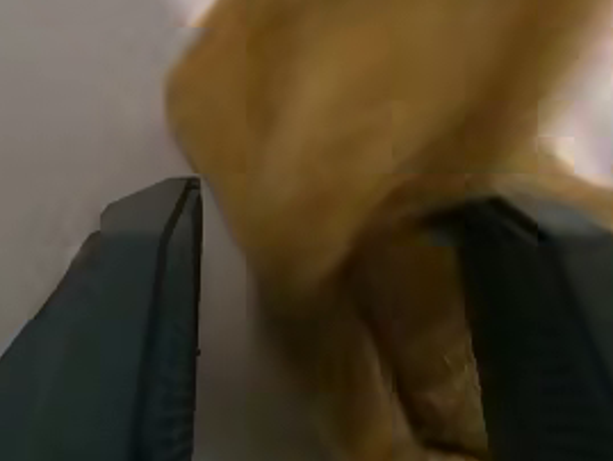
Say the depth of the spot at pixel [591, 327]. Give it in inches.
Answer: 2.9 inches
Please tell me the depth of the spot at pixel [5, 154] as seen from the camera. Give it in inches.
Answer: 4.4 inches
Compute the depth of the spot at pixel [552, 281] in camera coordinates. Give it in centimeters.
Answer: 7.8 centimeters
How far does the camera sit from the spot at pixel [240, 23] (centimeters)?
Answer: 10.2 centimeters
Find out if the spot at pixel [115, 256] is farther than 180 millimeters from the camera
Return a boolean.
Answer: false
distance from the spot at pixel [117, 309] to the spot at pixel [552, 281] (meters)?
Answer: 0.037 meters
